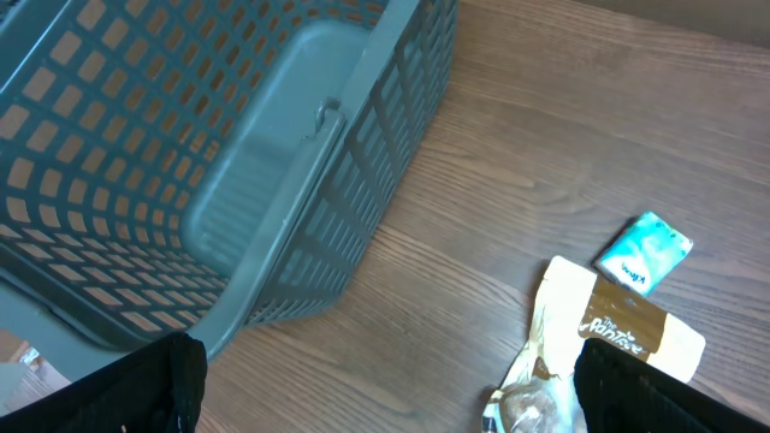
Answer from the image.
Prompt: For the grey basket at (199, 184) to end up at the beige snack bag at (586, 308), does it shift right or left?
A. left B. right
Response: B

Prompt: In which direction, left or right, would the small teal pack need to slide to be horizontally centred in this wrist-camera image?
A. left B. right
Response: A

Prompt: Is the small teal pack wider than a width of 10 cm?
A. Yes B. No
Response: B

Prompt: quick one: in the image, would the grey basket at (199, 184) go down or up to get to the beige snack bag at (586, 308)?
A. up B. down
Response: B

